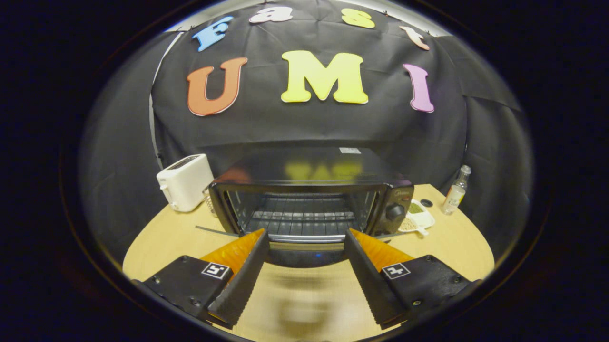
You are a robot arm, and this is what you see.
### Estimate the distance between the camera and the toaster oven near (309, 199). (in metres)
0.434 m

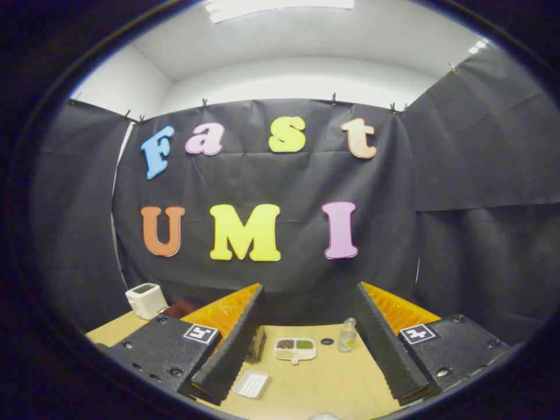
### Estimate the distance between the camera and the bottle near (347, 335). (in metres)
0.463 m

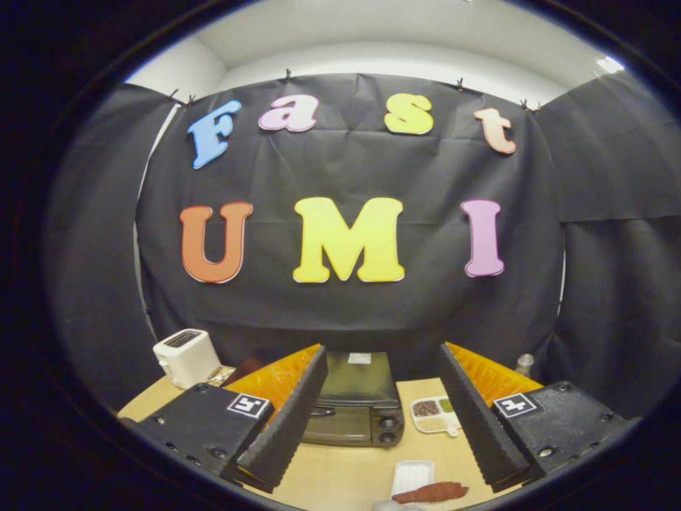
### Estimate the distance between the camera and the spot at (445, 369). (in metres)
0.113 m

